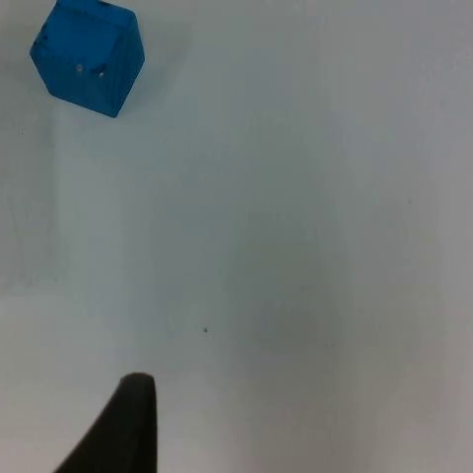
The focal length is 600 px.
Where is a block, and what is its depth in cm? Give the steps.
Location: (86, 57)
Endpoints: (40, 32), (139, 72)
Span in pixels = √((139 − 40)² + (72 − 32)²) = 107 px
Actual span ≈ 6.9 cm
Depth = focal length × actual span / span in pixels = 600 × 6.9 / 107 = 38.7 cm
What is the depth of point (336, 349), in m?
0.342
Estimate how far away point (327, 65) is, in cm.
39.9
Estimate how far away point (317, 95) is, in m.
0.393
